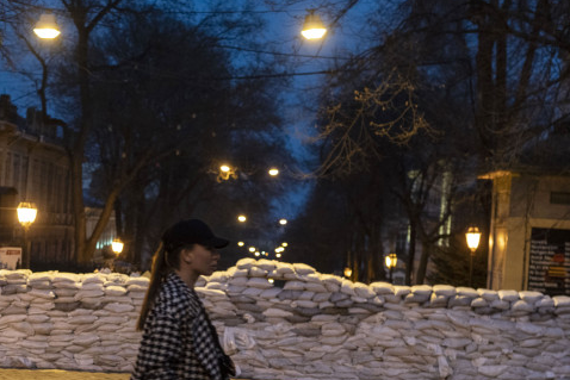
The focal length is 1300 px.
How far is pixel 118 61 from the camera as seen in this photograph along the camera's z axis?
47534mm

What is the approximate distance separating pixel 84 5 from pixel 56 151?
27061mm

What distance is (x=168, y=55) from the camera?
4720 cm

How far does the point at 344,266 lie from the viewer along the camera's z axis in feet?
243

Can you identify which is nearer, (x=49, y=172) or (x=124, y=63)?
(x=124, y=63)

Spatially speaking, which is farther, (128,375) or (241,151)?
(241,151)

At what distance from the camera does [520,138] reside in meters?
20.7

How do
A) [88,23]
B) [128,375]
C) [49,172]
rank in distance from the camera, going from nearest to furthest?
1. [128,375]
2. [88,23]
3. [49,172]

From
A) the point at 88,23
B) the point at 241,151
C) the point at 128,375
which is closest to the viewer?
the point at 128,375

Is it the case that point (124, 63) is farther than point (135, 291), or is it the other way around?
point (124, 63)

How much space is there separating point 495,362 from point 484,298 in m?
0.85

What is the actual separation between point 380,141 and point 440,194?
11216 mm

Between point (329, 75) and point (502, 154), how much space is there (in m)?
3.11

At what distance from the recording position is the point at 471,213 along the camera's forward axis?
38.2 metres

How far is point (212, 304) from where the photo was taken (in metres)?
16.9

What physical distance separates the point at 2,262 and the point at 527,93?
35.6ft

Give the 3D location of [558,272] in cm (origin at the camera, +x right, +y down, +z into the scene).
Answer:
(562, 172, 2745)

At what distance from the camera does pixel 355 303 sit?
16.8 m

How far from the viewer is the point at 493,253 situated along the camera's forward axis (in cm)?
2850

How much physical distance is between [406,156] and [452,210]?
5903 mm

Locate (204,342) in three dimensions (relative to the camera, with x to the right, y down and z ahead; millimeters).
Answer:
(-322, 613, 5176)

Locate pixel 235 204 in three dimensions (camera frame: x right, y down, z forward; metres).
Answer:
(-2.25, 0.65, 58.91)

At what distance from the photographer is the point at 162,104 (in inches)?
1860
